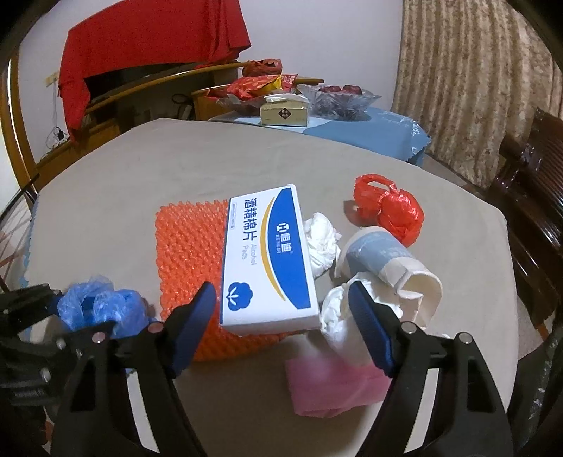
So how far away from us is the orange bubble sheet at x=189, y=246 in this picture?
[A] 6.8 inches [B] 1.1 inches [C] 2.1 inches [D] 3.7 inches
[A]

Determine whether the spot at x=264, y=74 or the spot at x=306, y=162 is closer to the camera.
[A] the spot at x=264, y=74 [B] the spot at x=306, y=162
[B]

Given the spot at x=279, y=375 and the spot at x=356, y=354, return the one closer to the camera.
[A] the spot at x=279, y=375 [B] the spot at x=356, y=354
[B]

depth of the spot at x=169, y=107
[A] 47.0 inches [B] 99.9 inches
[A]

